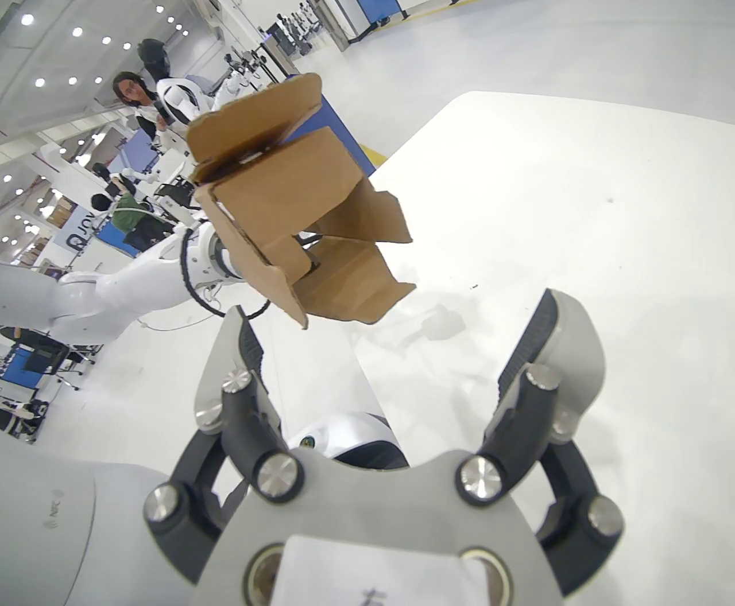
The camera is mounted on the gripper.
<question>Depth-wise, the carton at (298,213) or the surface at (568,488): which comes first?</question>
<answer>the surface at (568,488)</answer>
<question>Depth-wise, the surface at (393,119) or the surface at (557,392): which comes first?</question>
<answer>the surface at (557,392)</answer>
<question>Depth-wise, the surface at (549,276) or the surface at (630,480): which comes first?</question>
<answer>the surface at (630,480)</answer>
